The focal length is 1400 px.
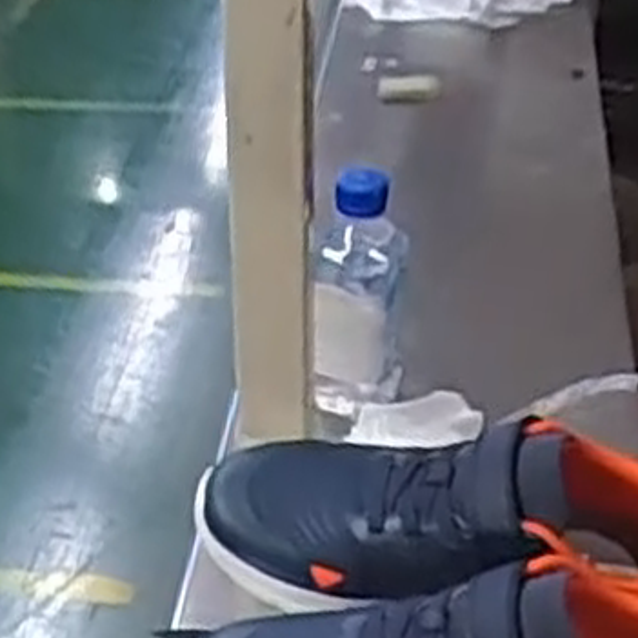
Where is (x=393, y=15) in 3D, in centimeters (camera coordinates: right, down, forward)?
(7.5, -31.1, 148.5)

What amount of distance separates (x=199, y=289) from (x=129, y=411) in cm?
14.2

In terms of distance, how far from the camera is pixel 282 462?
28.74 inches

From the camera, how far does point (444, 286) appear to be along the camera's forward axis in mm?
1491

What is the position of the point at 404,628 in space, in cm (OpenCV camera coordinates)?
(3.9, 14.0, 63.1)

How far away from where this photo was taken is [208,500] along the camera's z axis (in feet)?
2.342

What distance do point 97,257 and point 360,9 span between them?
20.03 inches

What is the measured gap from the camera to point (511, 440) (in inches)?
27.11

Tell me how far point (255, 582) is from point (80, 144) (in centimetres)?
73.3

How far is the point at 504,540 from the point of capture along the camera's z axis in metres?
0.658

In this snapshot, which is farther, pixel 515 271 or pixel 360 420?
pixel 515 271

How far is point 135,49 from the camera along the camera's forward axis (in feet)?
4.868

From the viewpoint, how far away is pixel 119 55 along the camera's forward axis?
148.0cm

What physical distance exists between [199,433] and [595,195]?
58.4 centimetres

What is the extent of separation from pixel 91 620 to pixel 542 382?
38.88 inches

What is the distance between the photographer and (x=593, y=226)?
1414mm

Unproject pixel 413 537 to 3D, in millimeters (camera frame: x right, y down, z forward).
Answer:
(46, 106, 678)

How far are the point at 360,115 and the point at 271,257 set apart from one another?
0.619 meters

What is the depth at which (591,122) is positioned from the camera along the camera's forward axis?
1.295 metres
